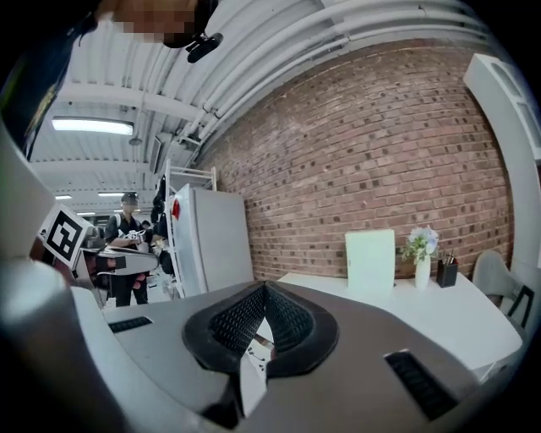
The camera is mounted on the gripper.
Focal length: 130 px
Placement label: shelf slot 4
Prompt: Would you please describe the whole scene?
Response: A fisheye camera looks out over a dark gripper into a room with a brick wall and a white ceiling lined with pipes. On the right, a white table holds a pale green upright panel or box, a vase of flowers and a dark holder with pens or similar items. On the left are a tall white cabinet or fridge, a black-and-white square marker and a person standing in the background, with part of another person at the top edge.

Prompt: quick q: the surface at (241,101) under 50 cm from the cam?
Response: nope

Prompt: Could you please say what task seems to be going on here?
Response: Unclear; possibly handling a hand-held gripper.

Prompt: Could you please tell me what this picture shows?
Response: It is a wide-angle view past a dark gripper into an indoor workspace with a brick wall, a white table and people nearby.

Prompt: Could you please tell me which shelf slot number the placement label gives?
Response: The label gives shelf slot 4.

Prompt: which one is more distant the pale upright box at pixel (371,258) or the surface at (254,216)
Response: surface at (254,216)

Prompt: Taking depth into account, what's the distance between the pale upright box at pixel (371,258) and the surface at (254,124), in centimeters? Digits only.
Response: 152.5

